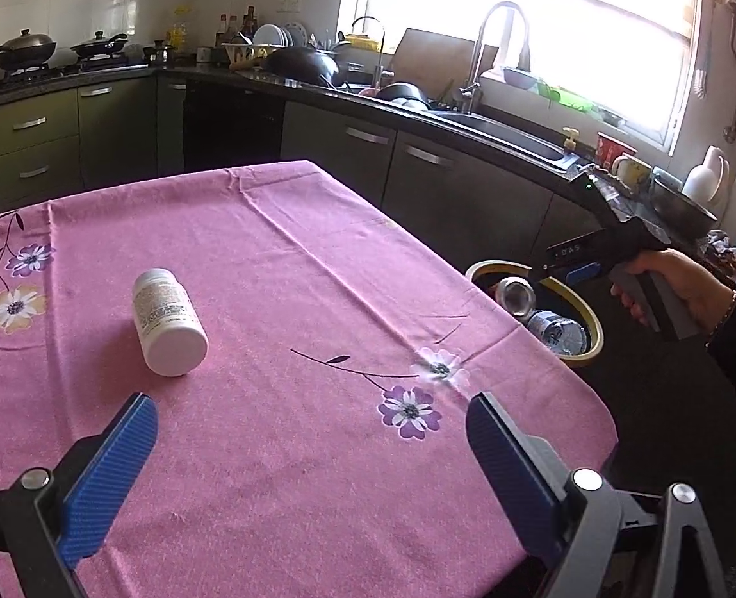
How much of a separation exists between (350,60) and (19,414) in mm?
1619

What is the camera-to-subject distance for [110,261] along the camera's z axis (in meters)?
0.33

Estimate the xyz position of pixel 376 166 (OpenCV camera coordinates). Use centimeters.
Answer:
(2.7, -33.4, 96.5)

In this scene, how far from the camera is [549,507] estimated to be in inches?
2.72

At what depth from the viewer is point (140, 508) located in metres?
0.17

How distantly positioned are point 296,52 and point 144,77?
0.79m

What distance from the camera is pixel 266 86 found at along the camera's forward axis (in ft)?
3.46

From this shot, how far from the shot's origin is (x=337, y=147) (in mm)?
1009

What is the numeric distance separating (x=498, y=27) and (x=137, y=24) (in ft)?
5.94

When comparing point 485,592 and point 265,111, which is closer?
point 485,592

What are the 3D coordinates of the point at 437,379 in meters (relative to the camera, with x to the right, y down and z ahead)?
(0.056, 0.063, 0.307)

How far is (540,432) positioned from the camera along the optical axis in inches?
11.05

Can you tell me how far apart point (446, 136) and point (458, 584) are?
0.84m

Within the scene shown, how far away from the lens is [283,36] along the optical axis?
138.0 cm

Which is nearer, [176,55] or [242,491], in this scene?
[242,491]

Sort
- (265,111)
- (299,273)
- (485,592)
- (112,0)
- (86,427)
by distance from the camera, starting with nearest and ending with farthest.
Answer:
1. (485,592)
2. (86,427)
3. (299,273)
4. (265,111)
5. (112,0)

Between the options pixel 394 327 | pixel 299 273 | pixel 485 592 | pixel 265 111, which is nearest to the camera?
pixel 485 592

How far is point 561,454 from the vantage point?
266 millimetres

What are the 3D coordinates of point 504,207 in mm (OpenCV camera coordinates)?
(301, -195, 809)

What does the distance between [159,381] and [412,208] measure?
80.2 centimetres

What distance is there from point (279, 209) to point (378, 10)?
1.42 meters

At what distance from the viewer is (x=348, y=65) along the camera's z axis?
1.34m

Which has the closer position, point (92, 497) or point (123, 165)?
point (92, 497)
